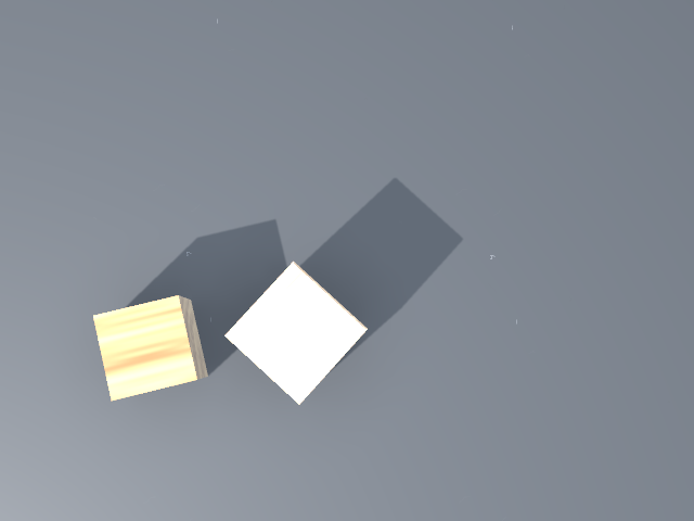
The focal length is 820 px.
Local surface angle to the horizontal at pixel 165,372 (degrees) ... 0
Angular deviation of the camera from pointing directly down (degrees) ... 6
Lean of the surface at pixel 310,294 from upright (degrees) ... 90
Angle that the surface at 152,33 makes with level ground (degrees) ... 0
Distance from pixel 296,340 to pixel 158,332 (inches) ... 2.5
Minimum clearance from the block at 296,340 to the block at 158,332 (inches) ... 0.7
